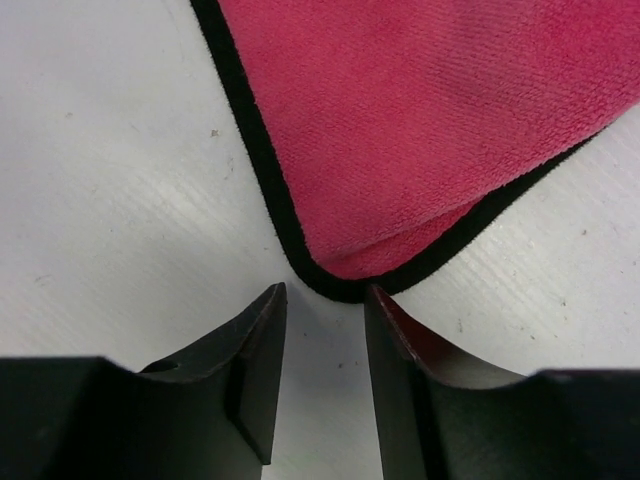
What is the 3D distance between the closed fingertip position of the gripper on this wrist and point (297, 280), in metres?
0.01

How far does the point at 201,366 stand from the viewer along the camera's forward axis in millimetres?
74

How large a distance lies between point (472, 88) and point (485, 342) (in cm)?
9.5

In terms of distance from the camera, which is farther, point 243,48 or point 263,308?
point 243,48

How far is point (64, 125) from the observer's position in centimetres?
14.6

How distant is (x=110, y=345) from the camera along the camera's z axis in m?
0.16

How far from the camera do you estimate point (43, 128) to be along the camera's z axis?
14.6 centimetres

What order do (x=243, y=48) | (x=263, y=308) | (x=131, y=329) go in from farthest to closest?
(x=131, y=329) → (x=243, y=48) → (x=263, y=308)

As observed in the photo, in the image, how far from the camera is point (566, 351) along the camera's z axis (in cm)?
15.5

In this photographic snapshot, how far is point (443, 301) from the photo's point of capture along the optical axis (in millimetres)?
153

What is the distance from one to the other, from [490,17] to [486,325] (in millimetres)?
109

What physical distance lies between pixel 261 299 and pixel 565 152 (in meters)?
0.12

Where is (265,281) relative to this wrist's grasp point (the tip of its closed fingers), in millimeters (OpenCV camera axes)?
(-23, -4, 4)

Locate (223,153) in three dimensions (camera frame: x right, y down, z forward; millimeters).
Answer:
(-39, -34, 146)

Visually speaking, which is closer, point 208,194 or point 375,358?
point 375,358

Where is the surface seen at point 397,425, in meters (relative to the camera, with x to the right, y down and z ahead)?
(0.015, 0.038, 0.084)

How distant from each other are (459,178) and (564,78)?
0.04 m

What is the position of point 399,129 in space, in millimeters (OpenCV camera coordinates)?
(25, -41, 138)

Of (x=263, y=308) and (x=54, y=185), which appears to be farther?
(x=54, y=185)

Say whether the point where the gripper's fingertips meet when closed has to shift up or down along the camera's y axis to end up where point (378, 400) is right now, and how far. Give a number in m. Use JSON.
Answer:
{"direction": "down", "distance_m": 0.027}

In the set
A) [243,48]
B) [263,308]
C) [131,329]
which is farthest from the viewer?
[131,329]

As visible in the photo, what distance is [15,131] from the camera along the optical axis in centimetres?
14.6

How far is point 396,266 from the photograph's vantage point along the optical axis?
149 millimetres

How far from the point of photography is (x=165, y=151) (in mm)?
146

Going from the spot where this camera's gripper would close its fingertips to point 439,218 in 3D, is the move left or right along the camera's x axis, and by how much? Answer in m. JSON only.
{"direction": "right", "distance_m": 0.042}

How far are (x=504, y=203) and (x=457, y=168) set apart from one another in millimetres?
24

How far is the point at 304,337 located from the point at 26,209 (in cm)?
11.9
